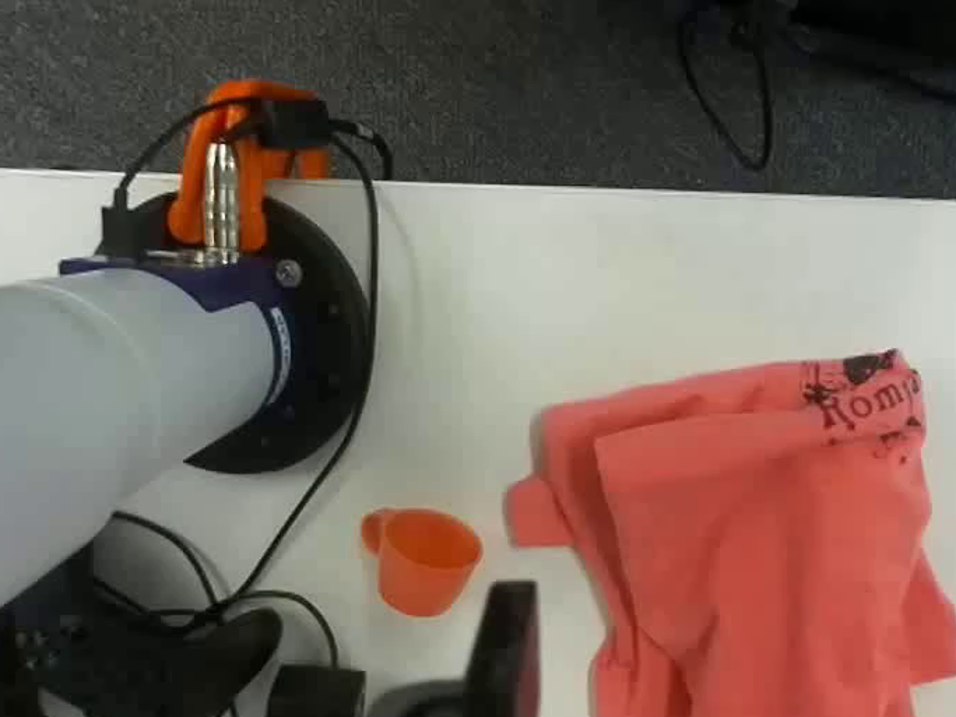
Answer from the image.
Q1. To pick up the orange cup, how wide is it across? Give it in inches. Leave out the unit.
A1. 2.4

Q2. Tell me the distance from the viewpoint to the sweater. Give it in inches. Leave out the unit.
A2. 21.9

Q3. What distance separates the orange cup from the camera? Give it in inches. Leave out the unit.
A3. 23.1

